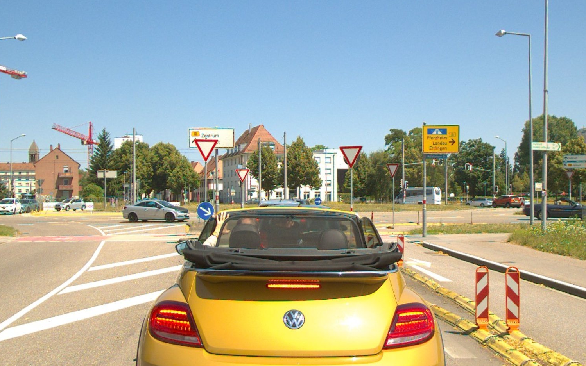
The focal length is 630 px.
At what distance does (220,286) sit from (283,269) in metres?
0.40

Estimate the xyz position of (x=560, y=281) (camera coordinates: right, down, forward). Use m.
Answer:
(4.83, 1.69, 11.35)

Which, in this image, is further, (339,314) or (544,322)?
(544,322)

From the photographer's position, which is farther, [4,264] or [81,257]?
[81,257]

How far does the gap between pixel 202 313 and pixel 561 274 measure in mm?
10499

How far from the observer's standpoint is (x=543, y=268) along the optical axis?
43.7 ft

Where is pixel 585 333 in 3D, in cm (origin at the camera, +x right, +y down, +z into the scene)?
(344, 169, 738)

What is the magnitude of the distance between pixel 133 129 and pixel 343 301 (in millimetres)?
69704

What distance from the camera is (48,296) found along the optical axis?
1018 cm

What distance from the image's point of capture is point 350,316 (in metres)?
3.29

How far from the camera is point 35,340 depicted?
6.92 m

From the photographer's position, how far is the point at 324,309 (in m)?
3.32

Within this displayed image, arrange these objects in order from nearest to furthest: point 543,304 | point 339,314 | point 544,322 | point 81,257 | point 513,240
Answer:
point 339,314, point 544,322, point 543,304, point 81,257, point 513,240

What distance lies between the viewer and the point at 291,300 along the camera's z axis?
11.1ft

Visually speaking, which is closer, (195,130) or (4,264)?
(4,264)

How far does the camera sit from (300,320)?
3264mm

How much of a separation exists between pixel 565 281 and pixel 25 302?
9.18 m

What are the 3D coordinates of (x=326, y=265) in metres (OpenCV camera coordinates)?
(0.19, 0.46, 3.63)

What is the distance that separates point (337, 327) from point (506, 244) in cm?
1742

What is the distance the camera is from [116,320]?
793 centimetres

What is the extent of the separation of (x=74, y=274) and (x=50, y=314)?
199 inches

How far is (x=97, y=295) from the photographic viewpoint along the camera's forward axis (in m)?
10.1

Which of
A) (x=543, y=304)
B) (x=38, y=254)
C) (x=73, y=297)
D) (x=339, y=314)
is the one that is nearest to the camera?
(x=339, y=314)
